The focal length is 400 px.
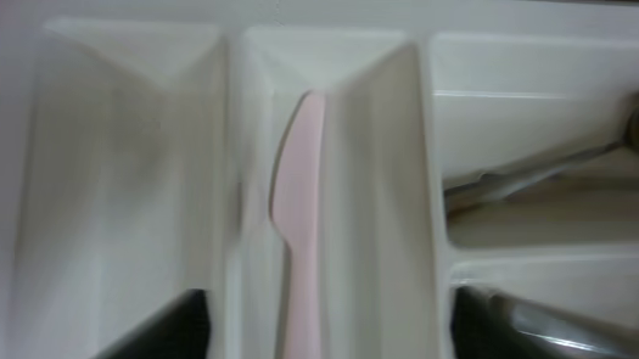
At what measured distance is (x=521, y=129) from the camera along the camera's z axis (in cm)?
22.0

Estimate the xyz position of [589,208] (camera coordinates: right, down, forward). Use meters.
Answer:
(0.149, 0.016, 0.211)

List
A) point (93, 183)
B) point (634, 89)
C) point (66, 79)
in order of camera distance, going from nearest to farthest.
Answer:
point (66, 79) → point (93, 183) → point (634, 89)

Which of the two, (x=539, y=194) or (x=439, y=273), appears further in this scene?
(x=539, y=194)

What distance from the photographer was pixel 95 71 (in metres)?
0.186

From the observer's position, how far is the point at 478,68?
0.198 m

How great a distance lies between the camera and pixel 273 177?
0.204 metres

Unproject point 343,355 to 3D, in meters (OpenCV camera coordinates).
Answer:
(0.012, 0.085, 0.193)

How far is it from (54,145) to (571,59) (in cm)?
24.4

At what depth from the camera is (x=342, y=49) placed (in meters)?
0.182

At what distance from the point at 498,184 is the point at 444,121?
0.147 ft

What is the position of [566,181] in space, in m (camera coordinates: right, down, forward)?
(0.138, 0.001, 0.215)

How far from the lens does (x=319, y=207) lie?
20.6 centimetres

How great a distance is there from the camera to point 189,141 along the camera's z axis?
0.676ft

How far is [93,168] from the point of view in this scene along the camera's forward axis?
194 millimetres

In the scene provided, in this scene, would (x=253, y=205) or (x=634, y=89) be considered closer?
(x=253, y=205)

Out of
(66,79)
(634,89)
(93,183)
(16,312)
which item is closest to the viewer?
(16,312)

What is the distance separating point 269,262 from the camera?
0.646 feet

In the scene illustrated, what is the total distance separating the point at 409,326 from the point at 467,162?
9.4cm

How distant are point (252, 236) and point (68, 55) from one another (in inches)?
4.49

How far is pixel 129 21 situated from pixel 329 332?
0.546 feet
